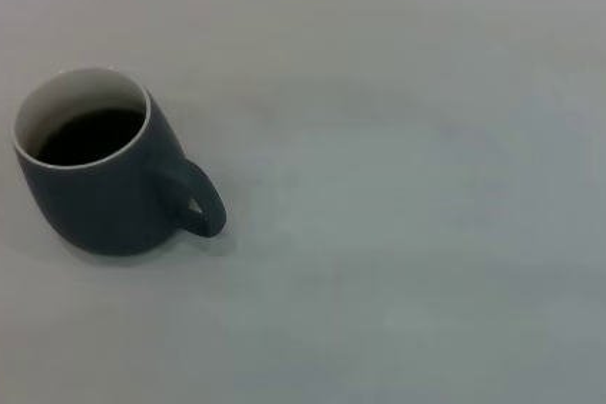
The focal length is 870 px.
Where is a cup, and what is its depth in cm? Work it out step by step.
Pixel: (112, 181)
Edges: (46, 217), (171, 130)
Size in pixels = √((171 - 46)² + (217 - 130)²) = 152 px
True size ≈ 9.1 cm
Depth = focal length · true size / size in pixels = 870 · 9.1 / 152 = 52.1 cm
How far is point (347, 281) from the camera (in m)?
0.553
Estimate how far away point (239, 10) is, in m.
0.672
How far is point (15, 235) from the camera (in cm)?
57.1
